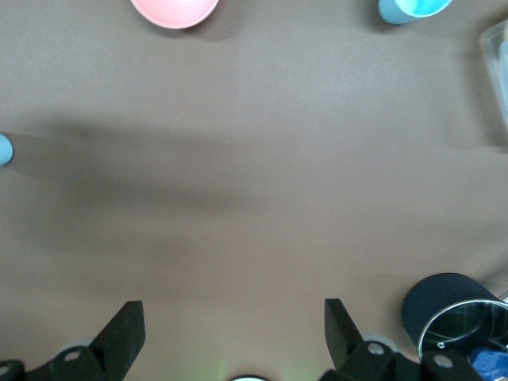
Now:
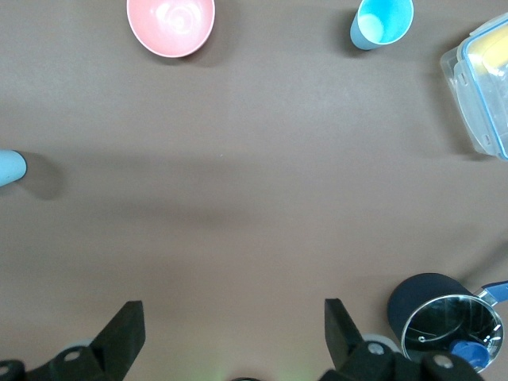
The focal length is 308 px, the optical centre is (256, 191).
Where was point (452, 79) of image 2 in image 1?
[492, 60]
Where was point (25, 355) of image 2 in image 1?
[19, 346]
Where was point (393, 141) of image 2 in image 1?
[419, 130]
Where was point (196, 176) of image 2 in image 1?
[200, 164]
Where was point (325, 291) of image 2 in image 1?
[335, 288]
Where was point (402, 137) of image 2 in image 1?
[429, 126]
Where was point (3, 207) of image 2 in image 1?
out of view
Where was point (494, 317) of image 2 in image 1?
out of view
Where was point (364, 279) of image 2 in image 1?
[379, 278]
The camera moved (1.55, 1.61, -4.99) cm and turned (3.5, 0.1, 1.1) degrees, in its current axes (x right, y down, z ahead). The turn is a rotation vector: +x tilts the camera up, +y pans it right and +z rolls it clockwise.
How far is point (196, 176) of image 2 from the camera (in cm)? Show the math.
Same point in image 1: (200, 164)
Lens distortion: small
Without the rotation = (200, 164) rotated by (-3.5, -0.1, -1.1) degrees = (199, 184)
Parallax in y = 184 - 176 = 8 px, too small to triangulate
Depth ≈ 56.9 cm
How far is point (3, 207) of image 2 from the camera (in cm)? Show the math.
Same point in image 1: out of view, so can't triangulate
Depth ≈ 59.7 cm
